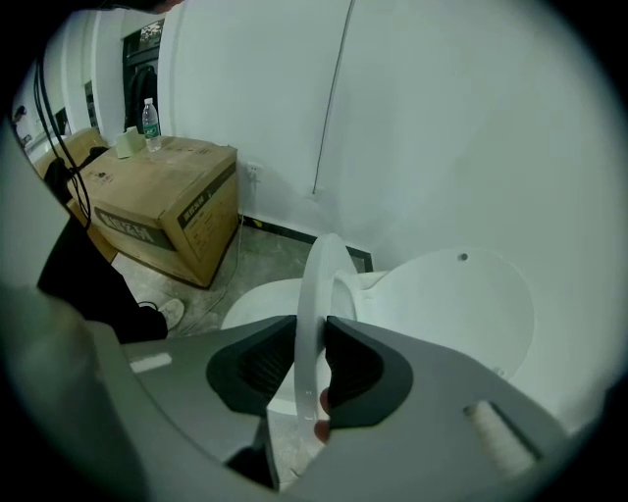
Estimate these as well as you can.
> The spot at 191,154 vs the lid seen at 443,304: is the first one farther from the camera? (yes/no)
yes
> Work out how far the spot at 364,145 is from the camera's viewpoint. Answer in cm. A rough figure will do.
about 56 centimetres
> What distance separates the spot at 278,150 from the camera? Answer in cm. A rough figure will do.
about 61 centimetres
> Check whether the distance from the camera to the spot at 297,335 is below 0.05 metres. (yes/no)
no
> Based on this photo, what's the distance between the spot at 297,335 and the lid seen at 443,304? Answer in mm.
about 339 millimetres
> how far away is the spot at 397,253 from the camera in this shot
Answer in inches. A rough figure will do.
about 33 inches
